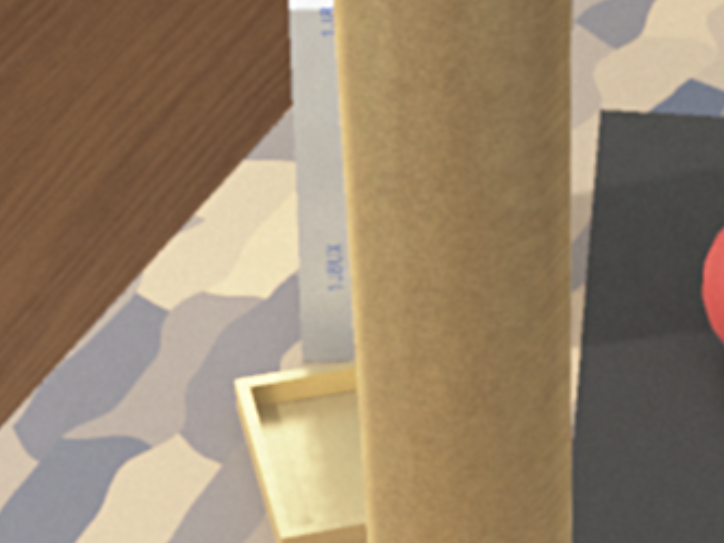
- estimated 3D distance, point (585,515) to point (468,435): 0.57 metres
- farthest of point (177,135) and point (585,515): point (177,135)
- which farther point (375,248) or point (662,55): point (662,55)
